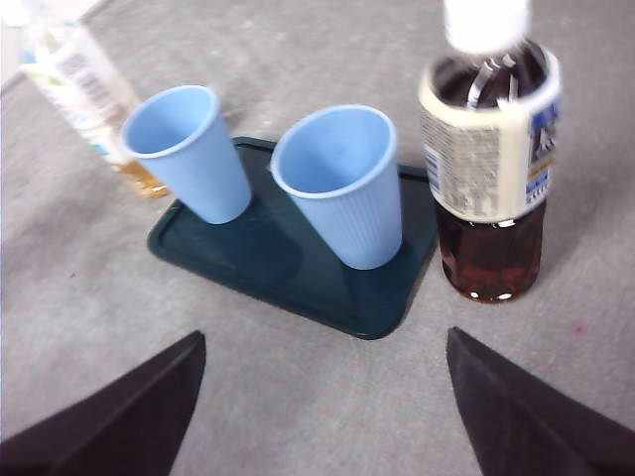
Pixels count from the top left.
required end effector move to reach the paler bottle at (83,93): left 0.199 meters, then up 0.048 meters, then forward 0.283 meters
left/right shift for the tray at (289,258): left 0.031 meters
the dark tea bottle at (485,169) left/right of gripper: right
the cups at (190,155) lateral side vs the fingertips: left
Aim at the dark tea bottle at (485,169) image vertical direction: up
